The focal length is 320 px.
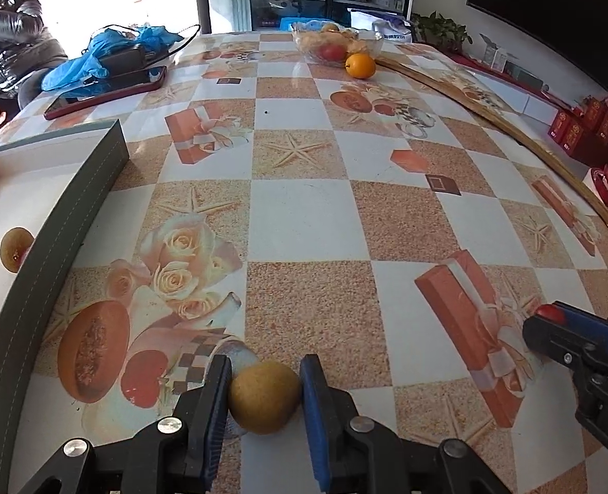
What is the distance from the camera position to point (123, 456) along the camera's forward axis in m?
0.056

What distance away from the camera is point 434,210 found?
197 millimetres

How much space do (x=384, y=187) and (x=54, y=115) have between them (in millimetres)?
381

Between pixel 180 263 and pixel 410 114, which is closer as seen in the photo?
pixel 180 263

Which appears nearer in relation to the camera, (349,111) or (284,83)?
(349,111)

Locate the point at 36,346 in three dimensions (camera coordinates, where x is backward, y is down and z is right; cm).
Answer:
(-10.9, 4.6, -13.2)

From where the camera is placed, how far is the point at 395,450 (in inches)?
2.47

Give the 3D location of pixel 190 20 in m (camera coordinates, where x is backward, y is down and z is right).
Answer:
(-1.117, -1.073, -0.470)

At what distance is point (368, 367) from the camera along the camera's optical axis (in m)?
0.126

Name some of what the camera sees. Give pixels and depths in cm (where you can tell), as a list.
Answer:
- grey-walled white tray (56, 255): 13.0 cm
- yellow-brown round fruit (264, 397): 9.3 cm
- orange (360, 66): 32.6 cm
- person (0, 54)
- kiwi (15, 256): 11.9 cm
- phone (108, 93): 29.0 cm

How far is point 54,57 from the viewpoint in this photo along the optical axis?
819mm

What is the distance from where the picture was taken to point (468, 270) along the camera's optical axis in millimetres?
168

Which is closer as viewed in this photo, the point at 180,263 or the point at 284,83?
the point at 180,263

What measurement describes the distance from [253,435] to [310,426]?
33mm

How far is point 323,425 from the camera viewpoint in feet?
0.248

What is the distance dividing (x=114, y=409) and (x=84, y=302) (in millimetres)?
62

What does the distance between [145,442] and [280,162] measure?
18.7cm

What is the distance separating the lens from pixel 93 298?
0.134 meters
